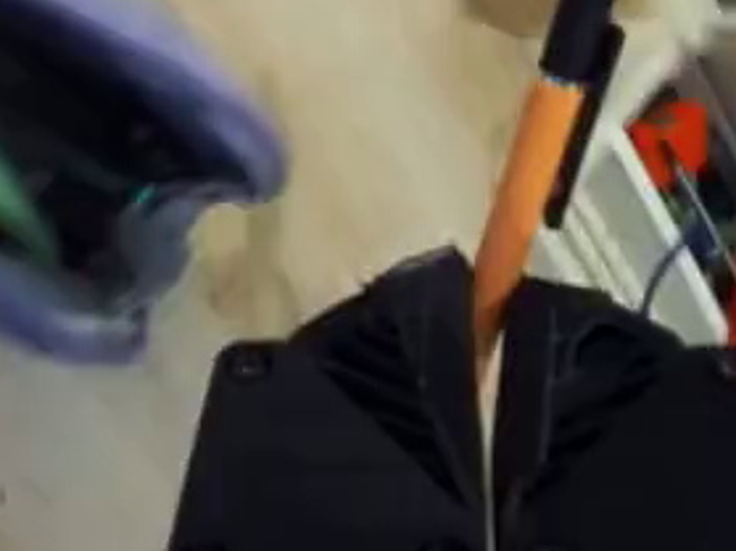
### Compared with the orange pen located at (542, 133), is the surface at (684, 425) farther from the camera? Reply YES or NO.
NO.

